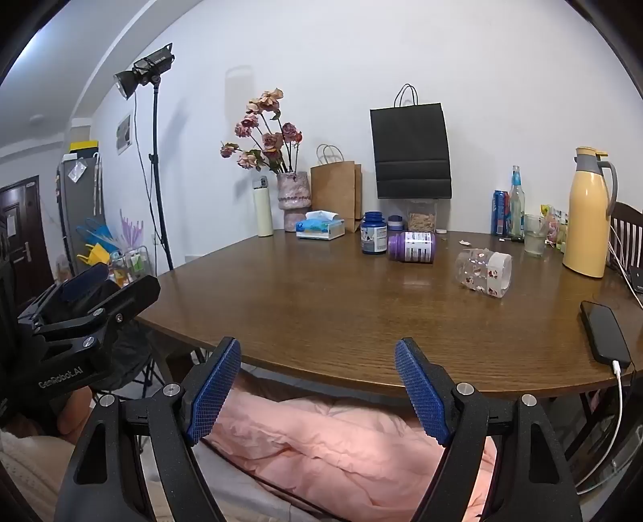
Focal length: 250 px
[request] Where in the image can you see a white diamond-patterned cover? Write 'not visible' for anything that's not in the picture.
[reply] not visible
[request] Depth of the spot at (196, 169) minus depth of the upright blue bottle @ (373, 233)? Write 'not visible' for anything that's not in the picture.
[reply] The gap is 64.4 cm.
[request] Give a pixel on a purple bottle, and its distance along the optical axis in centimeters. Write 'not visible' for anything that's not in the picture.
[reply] (411, 247), 47.5 cm
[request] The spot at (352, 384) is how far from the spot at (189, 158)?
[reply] The distance is about 147.9 cm.
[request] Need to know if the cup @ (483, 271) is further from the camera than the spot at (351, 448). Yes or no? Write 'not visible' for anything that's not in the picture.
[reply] Yes.
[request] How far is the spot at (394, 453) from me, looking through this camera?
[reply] Approximately 17.3 cm.
